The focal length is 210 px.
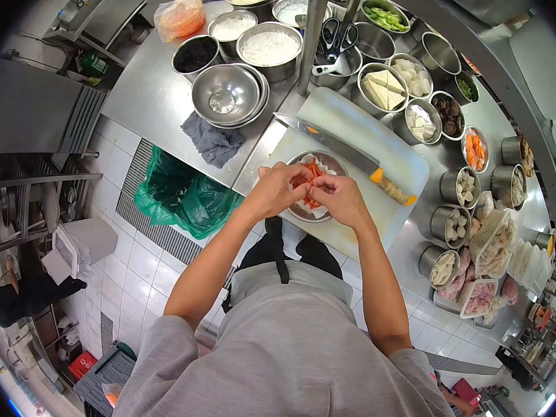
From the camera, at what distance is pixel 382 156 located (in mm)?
481

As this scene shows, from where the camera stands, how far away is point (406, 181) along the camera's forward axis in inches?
19.09

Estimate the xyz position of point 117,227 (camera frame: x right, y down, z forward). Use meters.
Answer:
(-1.444, 0.152, 1.514)

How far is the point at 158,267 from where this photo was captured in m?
1.545

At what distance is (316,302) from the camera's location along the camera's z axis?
1.165 ft

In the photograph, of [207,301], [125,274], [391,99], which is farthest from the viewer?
[125,274]

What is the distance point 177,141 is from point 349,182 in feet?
1.547

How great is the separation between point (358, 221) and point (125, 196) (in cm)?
184.7

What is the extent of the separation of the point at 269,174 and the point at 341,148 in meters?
0.218

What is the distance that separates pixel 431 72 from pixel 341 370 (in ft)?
2.464

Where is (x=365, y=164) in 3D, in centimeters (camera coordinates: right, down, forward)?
(21.4, -10.8, 48.4)

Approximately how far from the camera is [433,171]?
0.515 m

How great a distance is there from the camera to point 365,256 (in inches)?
14.14

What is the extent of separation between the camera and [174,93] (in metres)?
0.526

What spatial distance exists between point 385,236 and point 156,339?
1.816ft

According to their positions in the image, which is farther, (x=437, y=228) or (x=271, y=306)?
(x=437, y=228)

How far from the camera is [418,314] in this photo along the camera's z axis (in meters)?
1.497

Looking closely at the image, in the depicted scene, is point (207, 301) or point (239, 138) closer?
point (207, 301)

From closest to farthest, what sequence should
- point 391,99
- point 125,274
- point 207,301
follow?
point 207,301 < point 391,99 < point 125,274

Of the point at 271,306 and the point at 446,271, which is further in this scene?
the point at 446,271

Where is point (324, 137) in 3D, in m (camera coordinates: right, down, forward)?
(0.111, -0.171, 0.485)

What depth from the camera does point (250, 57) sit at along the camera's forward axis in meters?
0.452

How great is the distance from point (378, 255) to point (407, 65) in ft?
1.762
